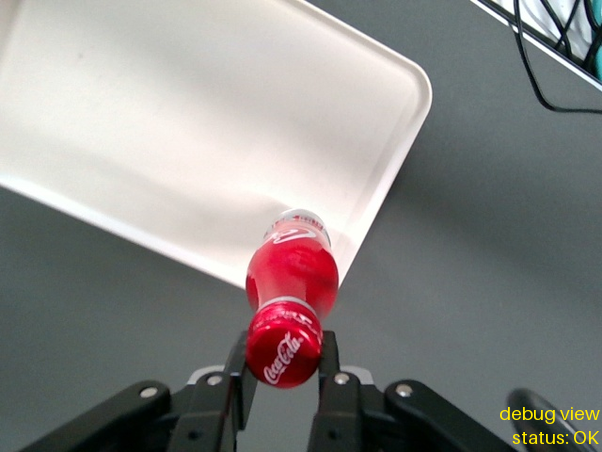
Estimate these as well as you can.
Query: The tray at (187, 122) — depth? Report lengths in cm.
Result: 33.3 centimetres.
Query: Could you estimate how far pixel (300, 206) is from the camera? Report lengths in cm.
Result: 35.6 centimetres.
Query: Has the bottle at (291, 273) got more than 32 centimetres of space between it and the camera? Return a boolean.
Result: False
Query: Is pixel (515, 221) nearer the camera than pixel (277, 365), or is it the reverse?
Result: Pixel (277, 365).
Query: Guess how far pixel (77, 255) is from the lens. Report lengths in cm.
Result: 34.6 centimetres.
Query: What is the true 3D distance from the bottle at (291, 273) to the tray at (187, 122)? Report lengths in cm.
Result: 23.0 centimetres.
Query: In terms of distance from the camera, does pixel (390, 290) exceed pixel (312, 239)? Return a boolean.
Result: True
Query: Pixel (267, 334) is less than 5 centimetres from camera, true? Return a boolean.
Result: False
